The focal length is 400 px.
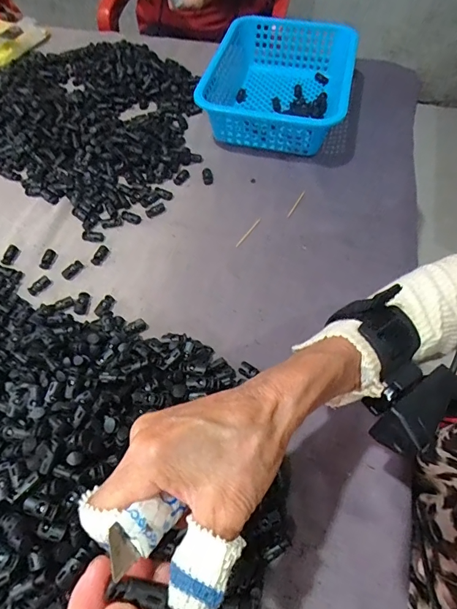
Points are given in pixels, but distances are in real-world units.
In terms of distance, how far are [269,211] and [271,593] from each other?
17.45 inches

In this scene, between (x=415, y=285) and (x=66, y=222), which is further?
(x=66, y=222)

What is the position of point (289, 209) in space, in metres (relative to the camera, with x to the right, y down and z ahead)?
(0.087, -0.135, 0.570)

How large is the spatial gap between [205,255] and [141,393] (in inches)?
8.66

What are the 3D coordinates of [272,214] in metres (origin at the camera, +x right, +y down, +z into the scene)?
(0.062, -0.127, 0.564)

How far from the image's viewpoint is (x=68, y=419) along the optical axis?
1.141ft

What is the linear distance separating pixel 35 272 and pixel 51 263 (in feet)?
0.074

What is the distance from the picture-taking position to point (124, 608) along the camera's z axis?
0.169 metres

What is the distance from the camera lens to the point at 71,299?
0.478 metres

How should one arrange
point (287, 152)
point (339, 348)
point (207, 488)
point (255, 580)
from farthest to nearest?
point (287, 152) > point (255, 580) > point (339, 348) > point (207, 488)

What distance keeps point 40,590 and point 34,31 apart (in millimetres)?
974

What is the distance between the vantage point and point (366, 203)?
57.6 cm

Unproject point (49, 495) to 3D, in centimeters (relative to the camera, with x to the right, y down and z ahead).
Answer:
(-13.7, 14.6, 30.6)

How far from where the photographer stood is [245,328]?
462mm

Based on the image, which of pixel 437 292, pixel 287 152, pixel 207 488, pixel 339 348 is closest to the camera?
pixel 207 488

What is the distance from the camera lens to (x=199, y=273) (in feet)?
1.658

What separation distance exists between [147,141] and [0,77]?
33.1 centimetres

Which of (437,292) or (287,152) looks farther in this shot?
(287,152)

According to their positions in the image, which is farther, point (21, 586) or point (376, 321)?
point (21, 586)

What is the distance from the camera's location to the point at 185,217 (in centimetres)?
55.8

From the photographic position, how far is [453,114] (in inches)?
63.69

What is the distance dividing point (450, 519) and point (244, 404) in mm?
245

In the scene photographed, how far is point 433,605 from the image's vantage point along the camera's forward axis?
0.303 metres
